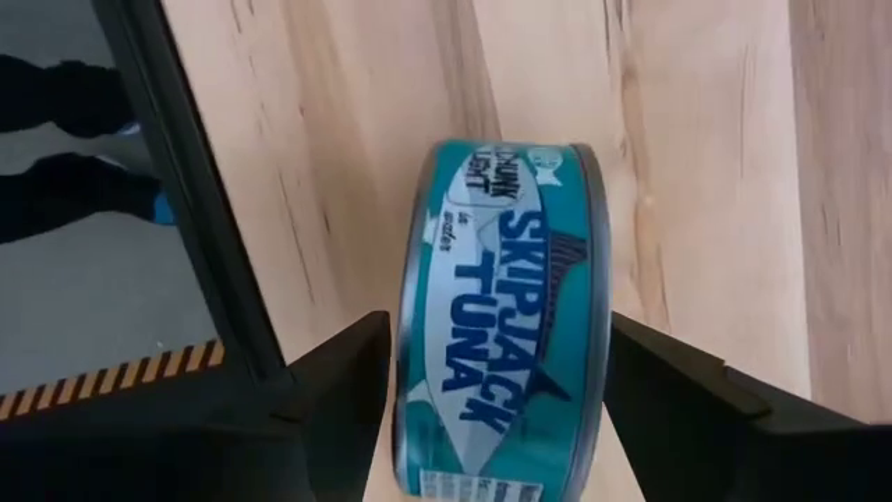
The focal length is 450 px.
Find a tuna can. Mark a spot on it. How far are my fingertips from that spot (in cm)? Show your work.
Where the fingertips would meet: at (498, 328), depth ≈ 10.9 cm
Tuna can: at (506, 279), depth ≈ 7.9 cm
Ahead = object depth - fingertip depth = 7.9 - 10.9 = -3.0 cm
Right of the fingertips ≈ -0.1 cm
Down from the fingertips ≈ -1.4 cm
Straight-line distance = √(ahead² + right² + down²) = √((-3.0)² + (-0.1)² + (-1.4)²) = 3.3 cm
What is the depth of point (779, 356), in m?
0.15
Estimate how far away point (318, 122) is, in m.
0.15
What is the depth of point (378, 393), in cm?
9.1
